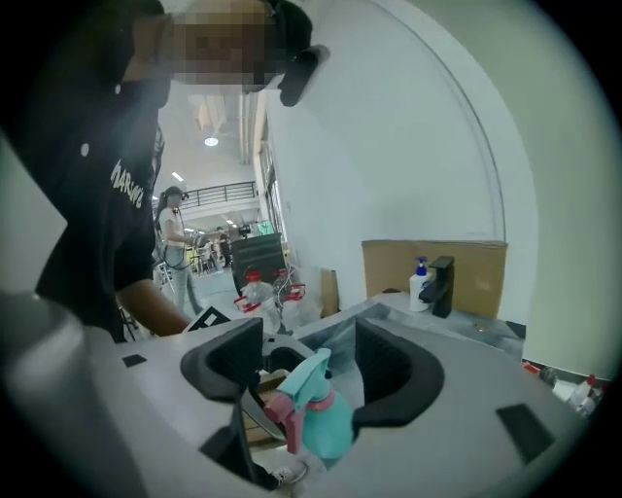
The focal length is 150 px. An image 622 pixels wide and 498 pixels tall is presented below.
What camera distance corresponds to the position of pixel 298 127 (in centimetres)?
125.9

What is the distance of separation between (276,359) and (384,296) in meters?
0.506

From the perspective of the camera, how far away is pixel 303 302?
0.993 m

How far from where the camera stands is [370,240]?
29.00 inches

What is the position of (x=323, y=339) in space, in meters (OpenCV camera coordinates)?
(0.045, 0.310, 0.416)

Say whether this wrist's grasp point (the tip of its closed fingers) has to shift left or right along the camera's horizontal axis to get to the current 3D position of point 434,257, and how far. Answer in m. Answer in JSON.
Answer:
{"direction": "right", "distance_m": 0.433}

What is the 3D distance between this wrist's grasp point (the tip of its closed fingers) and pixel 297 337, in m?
0.371

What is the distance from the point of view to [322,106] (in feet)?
2.724

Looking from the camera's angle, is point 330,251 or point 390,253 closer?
point 390,253

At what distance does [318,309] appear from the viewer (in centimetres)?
101.5

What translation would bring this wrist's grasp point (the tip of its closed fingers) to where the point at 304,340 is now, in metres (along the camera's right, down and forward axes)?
(-0.006, 0.245, 0.289)

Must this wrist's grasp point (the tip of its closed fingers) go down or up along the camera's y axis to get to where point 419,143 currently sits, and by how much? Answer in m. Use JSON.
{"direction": "up", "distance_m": 0.406}

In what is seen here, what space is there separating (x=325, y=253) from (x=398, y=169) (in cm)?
91.7

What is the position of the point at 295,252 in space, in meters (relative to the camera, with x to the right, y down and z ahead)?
(-0.200, 0.149, 2.205)

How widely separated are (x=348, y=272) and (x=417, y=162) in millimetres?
778

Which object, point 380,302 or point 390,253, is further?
point 390,253

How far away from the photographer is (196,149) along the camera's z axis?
4.058 m

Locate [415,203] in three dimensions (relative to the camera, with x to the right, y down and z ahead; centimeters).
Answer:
(40.0, -14.6, 47.4)

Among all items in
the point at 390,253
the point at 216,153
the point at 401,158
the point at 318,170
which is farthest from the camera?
the point at 216,153

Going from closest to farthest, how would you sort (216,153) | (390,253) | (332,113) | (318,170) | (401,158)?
(401,158), (390,253), (332,113), (318,170), (216,153)

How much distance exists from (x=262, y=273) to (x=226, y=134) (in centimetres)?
611.0

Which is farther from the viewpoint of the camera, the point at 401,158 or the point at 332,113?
the point at 332,113

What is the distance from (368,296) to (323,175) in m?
0.899

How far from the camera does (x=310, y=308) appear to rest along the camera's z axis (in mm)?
991

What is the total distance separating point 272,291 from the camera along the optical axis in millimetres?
1249

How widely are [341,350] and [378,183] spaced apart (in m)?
0.705

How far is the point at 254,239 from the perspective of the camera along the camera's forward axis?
1427 millimetres
